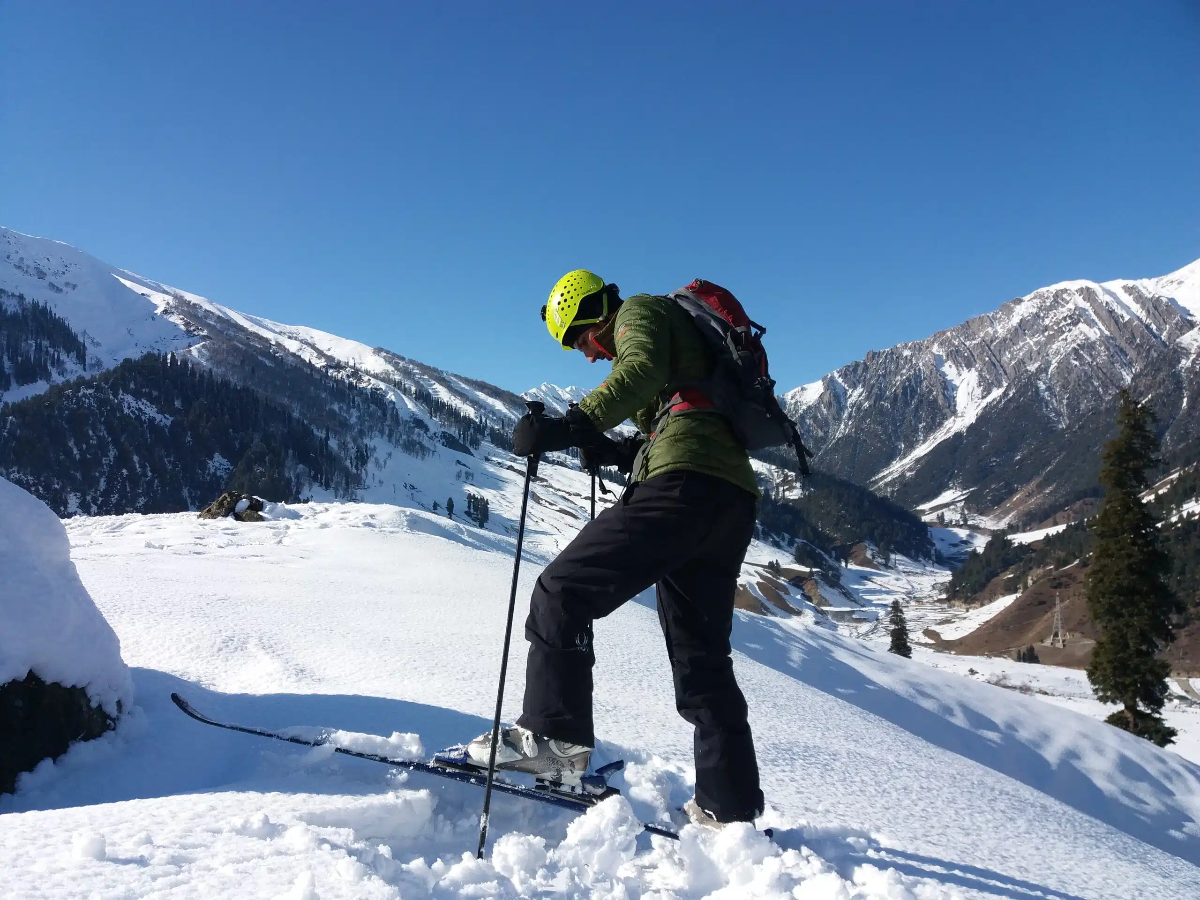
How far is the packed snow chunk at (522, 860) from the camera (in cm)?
252.1
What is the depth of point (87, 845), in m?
2.012
